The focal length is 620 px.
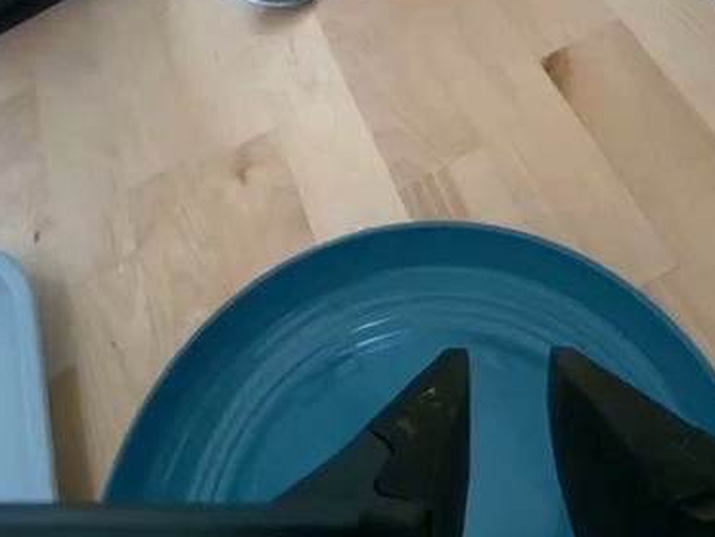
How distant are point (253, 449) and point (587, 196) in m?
0.18

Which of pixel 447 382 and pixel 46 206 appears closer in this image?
pixel 447 382

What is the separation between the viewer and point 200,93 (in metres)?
0.39

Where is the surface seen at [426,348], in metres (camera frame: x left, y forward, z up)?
(-0.030, 0.266, -0.034)

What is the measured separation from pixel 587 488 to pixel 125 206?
33.7 centimetres

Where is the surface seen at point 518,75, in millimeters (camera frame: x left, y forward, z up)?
(-82, 309, 98)

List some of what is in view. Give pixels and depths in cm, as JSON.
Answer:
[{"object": "plate", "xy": [298, 340], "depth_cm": 28.2}]

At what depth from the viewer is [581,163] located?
276 mm

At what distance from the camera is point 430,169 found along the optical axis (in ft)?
1.00

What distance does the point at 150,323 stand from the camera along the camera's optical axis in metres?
0.33

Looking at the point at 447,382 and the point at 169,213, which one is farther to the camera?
the point at 169,213

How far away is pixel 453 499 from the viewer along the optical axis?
81 millimetres

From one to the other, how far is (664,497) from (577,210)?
0.747 ft

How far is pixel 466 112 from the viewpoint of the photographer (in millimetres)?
311

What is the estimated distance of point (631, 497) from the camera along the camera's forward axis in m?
0.06

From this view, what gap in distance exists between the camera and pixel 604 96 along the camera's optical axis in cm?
28.5

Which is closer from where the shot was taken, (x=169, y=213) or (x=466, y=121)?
(x=466, y=121)

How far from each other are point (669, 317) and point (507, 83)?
0.476ft
